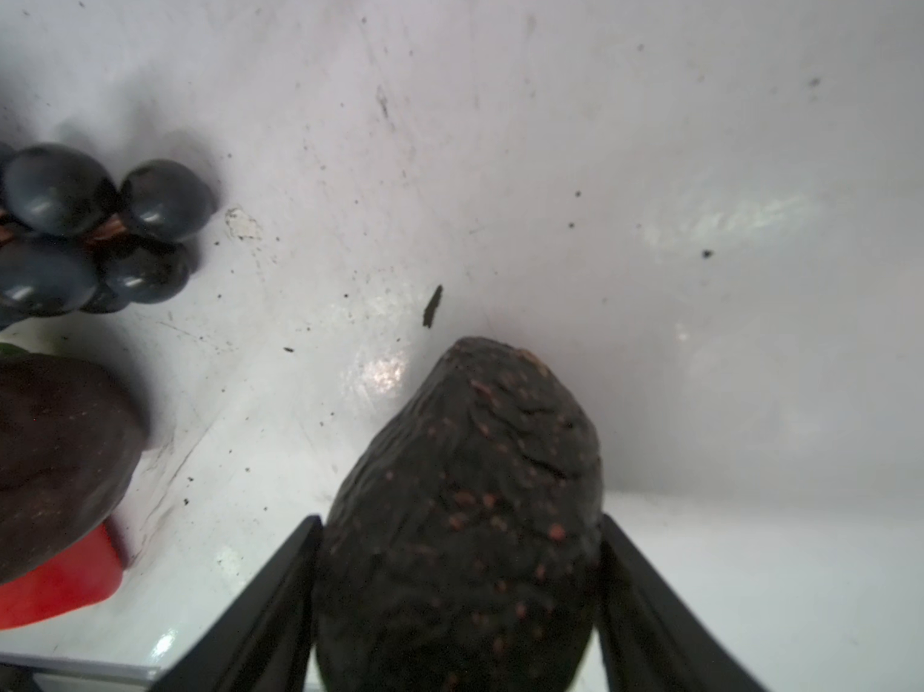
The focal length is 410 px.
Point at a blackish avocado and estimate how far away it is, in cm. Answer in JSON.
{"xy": [455, 597], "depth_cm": 6.4}
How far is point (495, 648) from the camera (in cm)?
6.2
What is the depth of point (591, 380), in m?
0.100
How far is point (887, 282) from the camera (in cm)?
7.8
